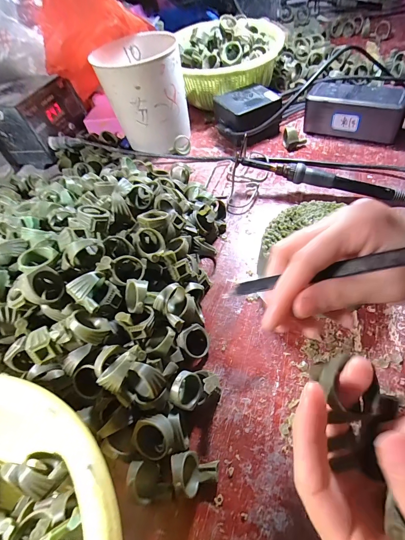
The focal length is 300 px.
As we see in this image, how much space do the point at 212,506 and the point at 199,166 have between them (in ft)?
1.287

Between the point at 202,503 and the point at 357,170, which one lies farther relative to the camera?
the point at 357,170

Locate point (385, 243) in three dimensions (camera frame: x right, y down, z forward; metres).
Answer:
(0.095, -0.013, 0.148)

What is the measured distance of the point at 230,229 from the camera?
1.132ft

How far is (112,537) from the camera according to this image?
125 millimetres

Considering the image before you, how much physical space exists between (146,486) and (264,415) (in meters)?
0.090

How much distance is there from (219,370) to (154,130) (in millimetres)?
352

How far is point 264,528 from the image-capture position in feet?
0.552

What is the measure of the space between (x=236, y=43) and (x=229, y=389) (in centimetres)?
48.4

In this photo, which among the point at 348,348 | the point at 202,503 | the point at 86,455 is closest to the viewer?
the point at 86,455

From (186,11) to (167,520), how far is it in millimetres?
826

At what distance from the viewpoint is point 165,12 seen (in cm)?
69.7

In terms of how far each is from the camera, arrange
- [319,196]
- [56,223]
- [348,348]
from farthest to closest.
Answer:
1. [319,196]
2. [56,223]
3. [348,348]

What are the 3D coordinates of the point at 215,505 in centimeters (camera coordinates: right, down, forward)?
(0.9, 15.1, 18.1)

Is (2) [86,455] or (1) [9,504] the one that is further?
(1) [9,504]

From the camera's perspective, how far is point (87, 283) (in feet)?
0.754

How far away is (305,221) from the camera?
26.7cm

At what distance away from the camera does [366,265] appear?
0.154 metres

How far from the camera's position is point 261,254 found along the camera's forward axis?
267mm

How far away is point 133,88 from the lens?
15.70 inches

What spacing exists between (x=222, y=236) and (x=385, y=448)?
0.864 ft

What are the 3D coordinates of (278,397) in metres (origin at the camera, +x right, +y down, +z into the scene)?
(0.058, 0.098, 0.216)

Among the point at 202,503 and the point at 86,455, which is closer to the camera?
the point at 86,455
